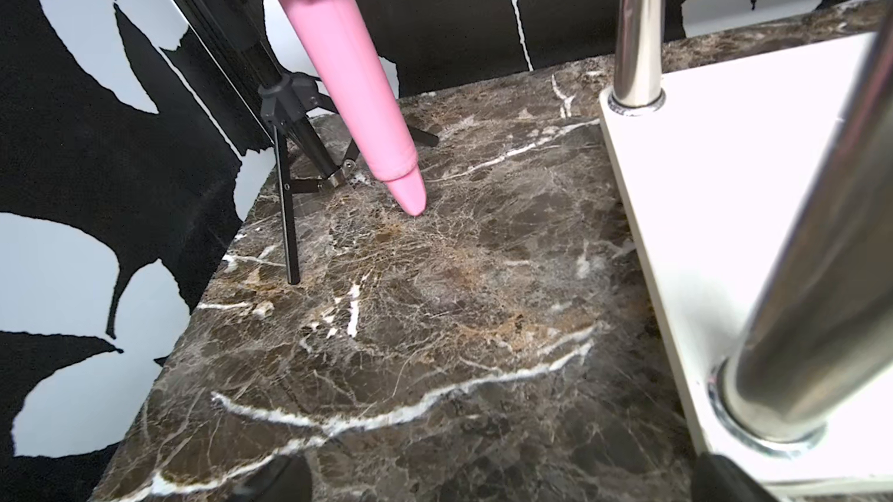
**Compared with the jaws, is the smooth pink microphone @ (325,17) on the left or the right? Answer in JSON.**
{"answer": "left"}

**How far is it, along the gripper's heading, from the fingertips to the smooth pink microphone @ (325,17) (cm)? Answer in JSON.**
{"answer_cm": 15.2}

